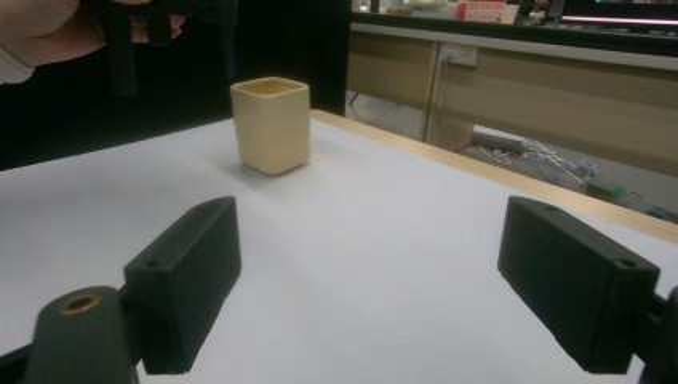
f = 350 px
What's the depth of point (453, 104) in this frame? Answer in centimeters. 171.9 cm
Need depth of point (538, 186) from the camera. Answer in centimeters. 48.6 cm
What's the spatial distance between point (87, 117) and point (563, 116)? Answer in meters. 1.593 m
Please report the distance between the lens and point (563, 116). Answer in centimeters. 140.5 cm
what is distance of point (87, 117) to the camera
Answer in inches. 25.2 in
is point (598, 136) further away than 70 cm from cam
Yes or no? yes
